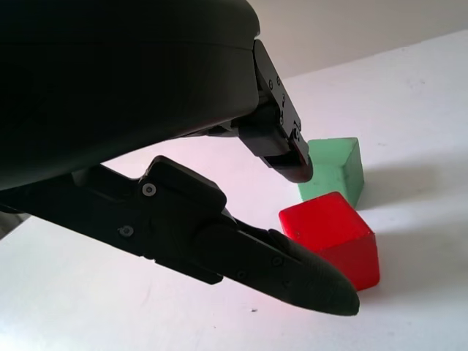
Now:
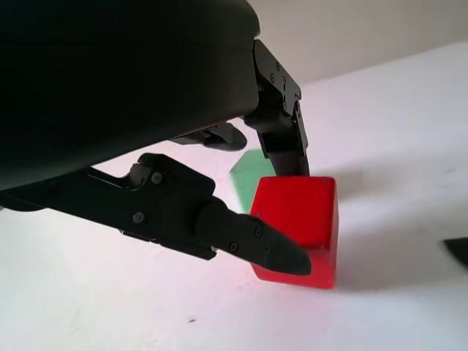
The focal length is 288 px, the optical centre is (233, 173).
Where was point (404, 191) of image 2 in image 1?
out of view
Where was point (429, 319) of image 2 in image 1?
out of view
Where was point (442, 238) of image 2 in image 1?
out of view
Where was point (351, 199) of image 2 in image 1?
[414, 207]
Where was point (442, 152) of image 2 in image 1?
out of view
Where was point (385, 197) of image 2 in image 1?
[454, 209]
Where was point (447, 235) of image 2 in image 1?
out of view
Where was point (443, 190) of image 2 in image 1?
out of view
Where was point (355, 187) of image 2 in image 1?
[419, 194]
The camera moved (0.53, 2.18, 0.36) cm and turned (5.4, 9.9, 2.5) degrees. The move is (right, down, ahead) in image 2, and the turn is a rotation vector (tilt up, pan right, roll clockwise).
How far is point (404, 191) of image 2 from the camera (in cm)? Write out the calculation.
Match in image 1: out of view, so can't triangulate
Estimated depth ≈ 22.7 cm
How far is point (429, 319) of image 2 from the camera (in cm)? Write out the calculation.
Match in image 1: out of view, so can't triangulate
Estimated depth ≈ 14.5 cm
